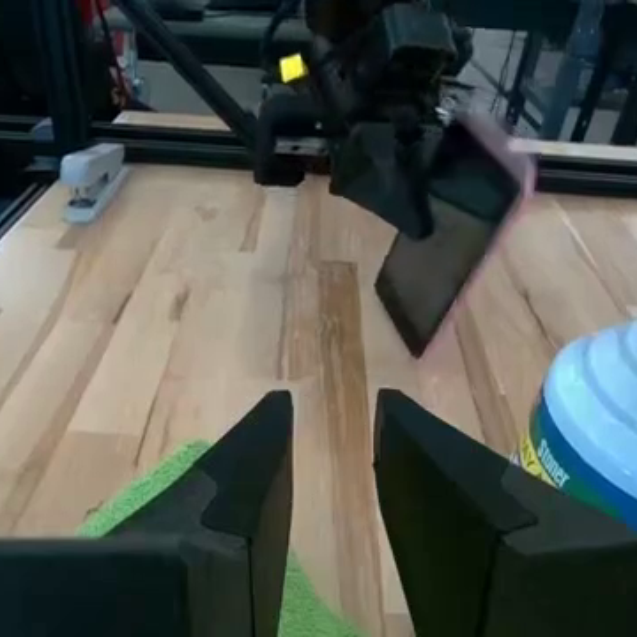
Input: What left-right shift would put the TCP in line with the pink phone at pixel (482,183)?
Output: right by 9.4 cm
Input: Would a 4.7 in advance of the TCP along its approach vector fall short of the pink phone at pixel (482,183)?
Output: yes
